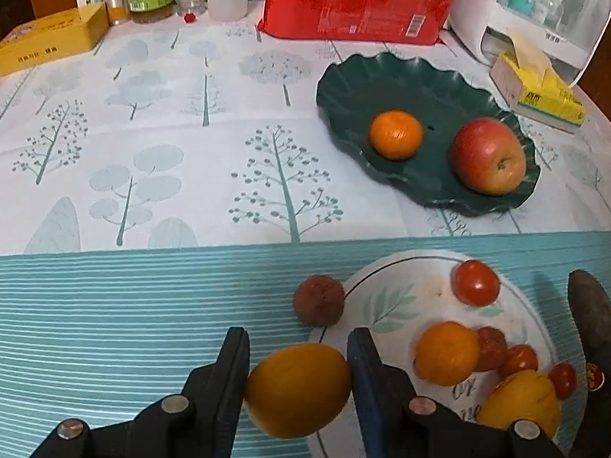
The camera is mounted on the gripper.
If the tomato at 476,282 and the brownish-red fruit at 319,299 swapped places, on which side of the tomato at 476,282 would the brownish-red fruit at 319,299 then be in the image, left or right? right
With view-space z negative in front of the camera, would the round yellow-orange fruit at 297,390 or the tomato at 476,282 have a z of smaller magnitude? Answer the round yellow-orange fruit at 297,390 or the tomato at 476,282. the round yellow-orange fruit
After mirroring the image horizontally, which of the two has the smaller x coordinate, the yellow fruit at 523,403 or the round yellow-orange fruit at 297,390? the yellow fruit
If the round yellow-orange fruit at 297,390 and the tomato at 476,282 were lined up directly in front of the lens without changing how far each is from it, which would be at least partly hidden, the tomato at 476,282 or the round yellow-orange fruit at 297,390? the tomato
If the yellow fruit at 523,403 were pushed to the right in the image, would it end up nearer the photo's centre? no
